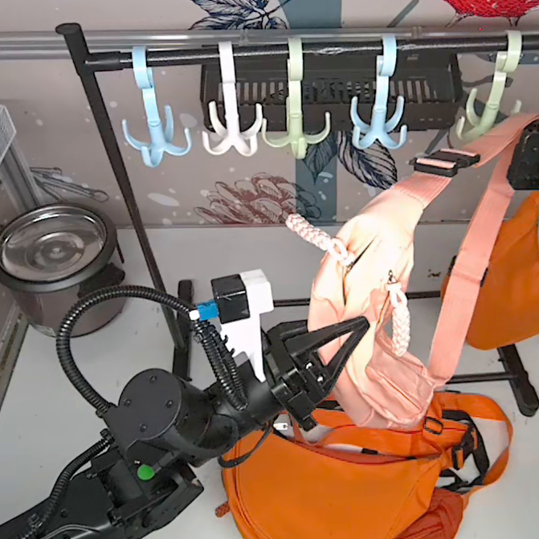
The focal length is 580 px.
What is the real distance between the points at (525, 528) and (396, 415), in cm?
40.4
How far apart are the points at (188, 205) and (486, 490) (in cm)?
79.1
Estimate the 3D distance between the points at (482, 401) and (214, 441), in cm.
58.9
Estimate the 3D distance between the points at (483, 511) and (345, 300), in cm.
52.8
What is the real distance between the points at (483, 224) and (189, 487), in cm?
45.6
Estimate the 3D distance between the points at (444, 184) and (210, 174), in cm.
72.0
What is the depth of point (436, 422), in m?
0.921
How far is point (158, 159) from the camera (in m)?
0.680
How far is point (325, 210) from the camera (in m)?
1.246
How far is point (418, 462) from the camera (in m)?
0.827
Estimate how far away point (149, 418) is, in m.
0.455
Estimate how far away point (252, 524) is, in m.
0.766
